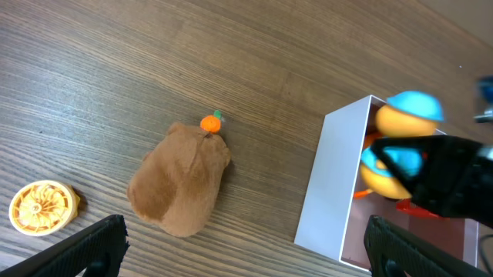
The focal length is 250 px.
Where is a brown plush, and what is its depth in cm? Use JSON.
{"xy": [173, 187], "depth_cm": 21.7}
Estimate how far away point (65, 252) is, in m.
0.065
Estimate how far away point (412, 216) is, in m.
0.380
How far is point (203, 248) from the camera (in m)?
0.291
